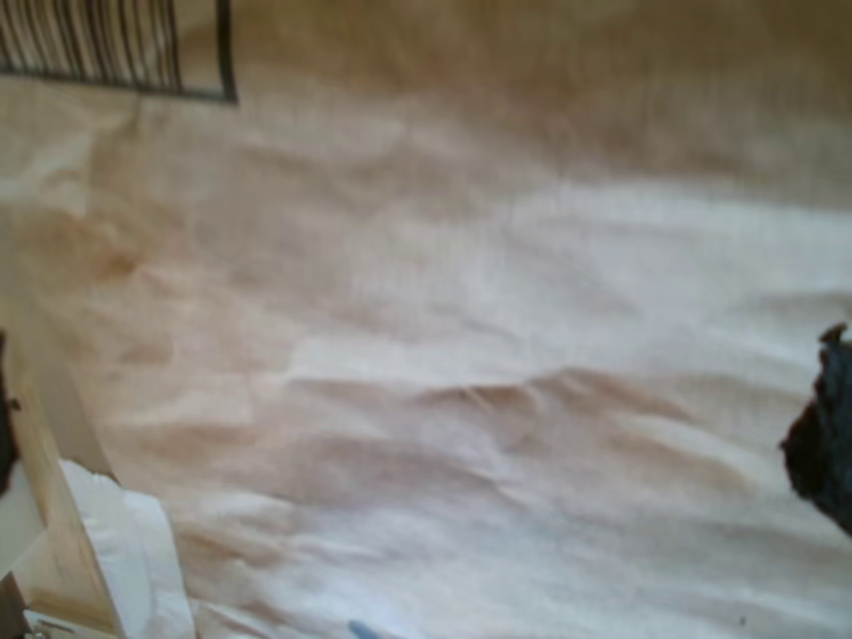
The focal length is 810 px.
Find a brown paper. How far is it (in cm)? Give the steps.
Pixel: (442, 325)
Endpoints: (51, 319), (839, 319)
Span in the image = 839 - 51 = 788 px
Real span ≈ 23.6 cm
Distance = focal length * real span / span in the image = 810 * 23.6 / 788 = 24.3 cm
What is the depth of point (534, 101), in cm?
17.2
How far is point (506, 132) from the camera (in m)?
0.177
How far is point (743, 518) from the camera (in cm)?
24.0
